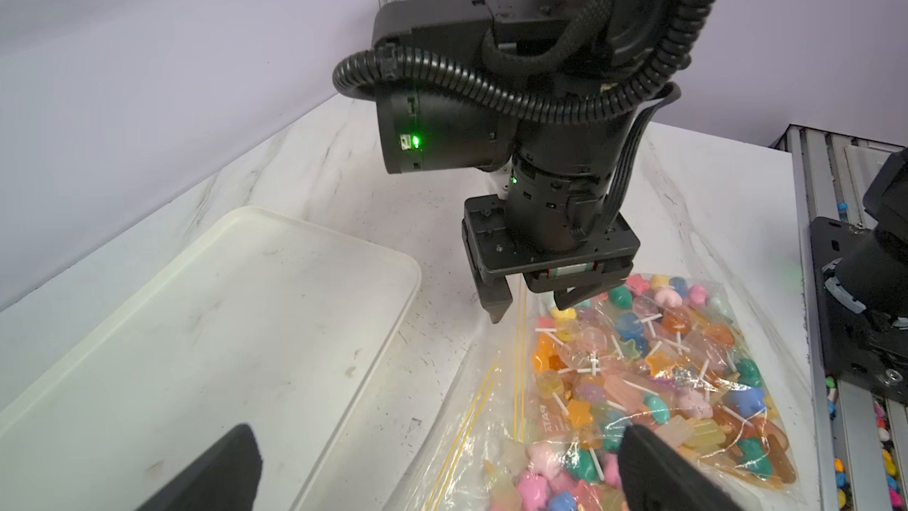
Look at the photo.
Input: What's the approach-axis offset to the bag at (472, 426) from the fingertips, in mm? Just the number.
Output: 132
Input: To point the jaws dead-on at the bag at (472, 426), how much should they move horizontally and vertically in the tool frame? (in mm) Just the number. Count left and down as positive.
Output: [-23, 164]
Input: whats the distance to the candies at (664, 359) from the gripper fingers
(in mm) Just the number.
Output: 296
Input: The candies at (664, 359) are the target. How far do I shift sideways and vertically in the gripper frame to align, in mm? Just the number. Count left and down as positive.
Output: [-192, 141]
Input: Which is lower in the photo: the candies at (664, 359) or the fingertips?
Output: the fingertips
